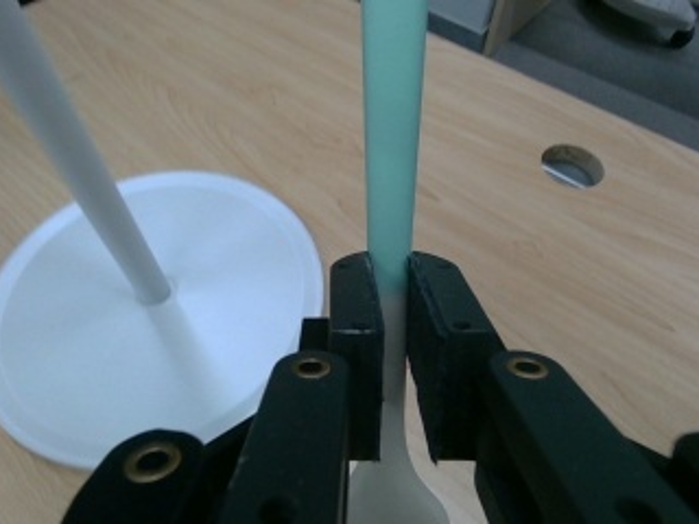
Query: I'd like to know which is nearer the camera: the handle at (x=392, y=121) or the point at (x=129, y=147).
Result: the handle at (x=392, y=121)
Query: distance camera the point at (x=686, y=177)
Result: around 37.9 cm
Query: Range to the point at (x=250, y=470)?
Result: around 5.2 cm
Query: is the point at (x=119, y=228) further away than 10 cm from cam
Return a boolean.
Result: true
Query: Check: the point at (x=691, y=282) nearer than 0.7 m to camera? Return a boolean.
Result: true
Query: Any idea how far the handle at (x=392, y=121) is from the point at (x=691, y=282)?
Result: around 33.1 cm
